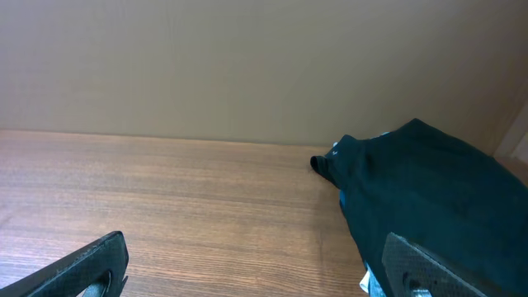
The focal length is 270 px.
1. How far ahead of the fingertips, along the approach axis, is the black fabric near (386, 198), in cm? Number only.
23.5
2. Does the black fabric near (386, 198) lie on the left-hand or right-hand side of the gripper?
right
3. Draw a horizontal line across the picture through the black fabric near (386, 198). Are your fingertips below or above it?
below
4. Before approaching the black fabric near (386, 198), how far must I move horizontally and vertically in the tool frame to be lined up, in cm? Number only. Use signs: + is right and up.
17.1, -14.5
